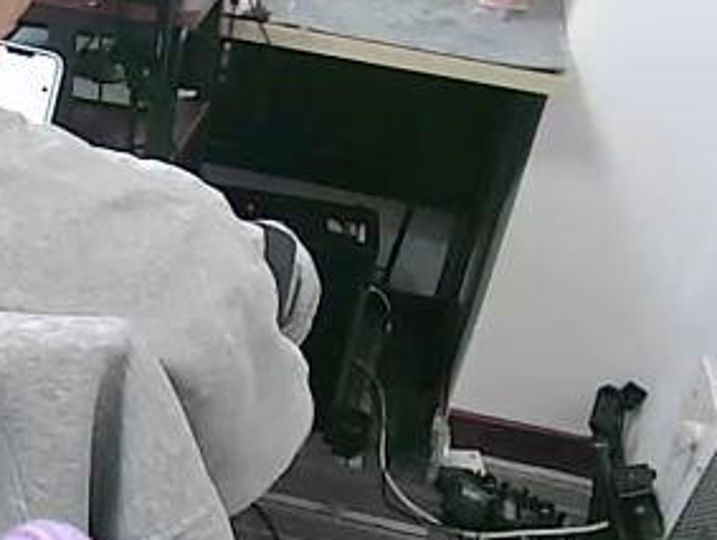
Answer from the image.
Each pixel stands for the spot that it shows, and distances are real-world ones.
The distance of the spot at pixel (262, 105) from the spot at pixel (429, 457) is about 0.66 metres.
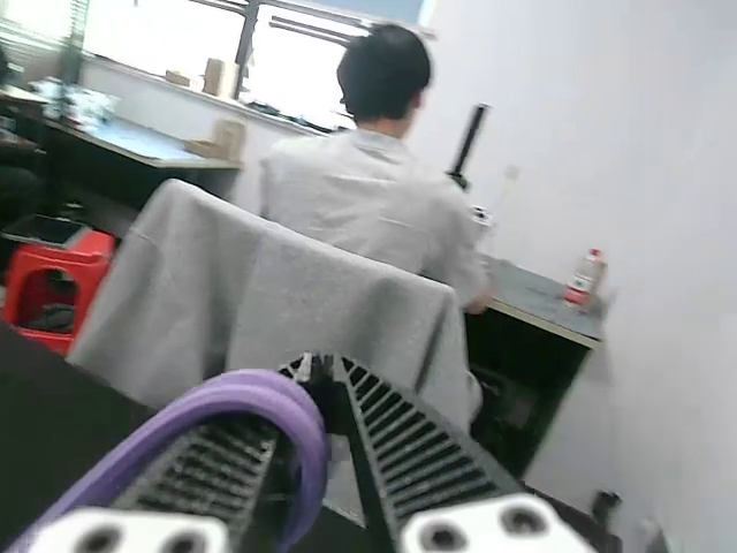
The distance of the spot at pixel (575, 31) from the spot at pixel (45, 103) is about 2.06 metres.
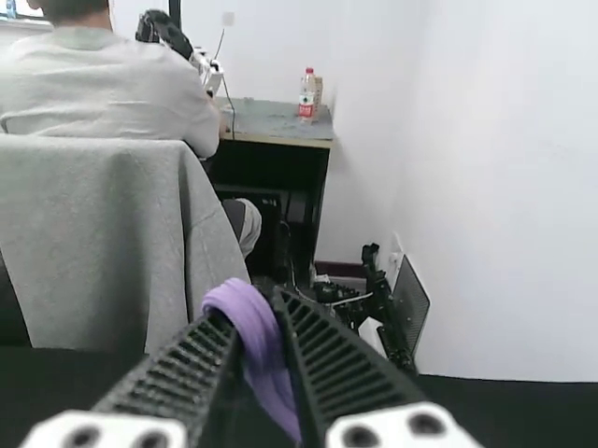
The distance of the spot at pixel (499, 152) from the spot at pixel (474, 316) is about 0.38 metres.
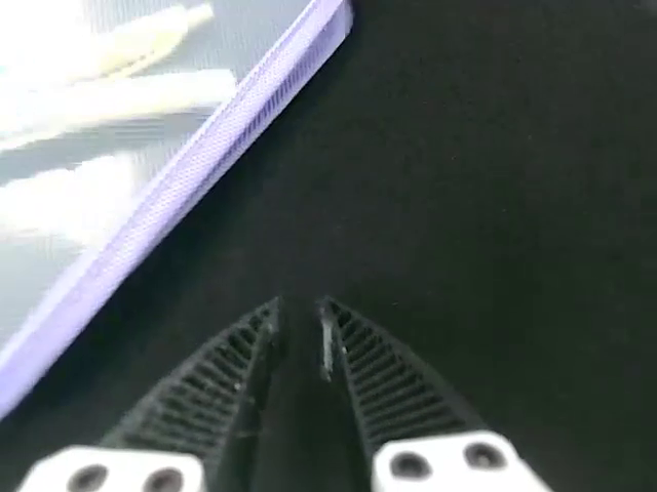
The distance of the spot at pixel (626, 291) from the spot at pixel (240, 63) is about 0.18 metres.
